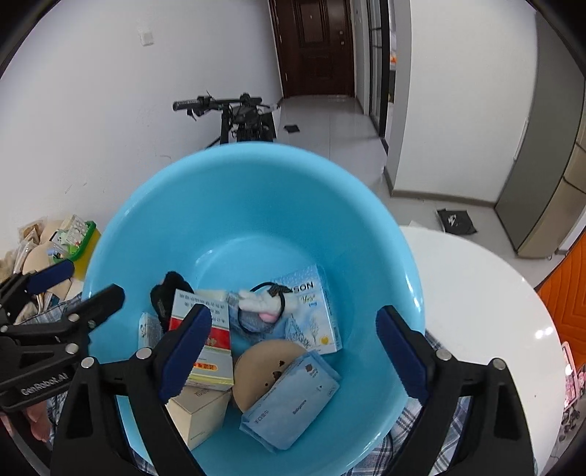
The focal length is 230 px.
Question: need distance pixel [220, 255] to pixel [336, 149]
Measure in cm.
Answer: roughly 196.6 centimeters

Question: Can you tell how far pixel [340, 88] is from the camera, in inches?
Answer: I'd estimate 118.0 inches.

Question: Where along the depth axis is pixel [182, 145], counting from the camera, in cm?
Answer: 109.0 centimeters or so.

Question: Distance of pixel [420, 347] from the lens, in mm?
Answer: That's 70 millimeters.

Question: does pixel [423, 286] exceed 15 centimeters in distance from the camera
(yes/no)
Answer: yes

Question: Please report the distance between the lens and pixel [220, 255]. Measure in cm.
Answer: It's about 27.0 centimeters away.

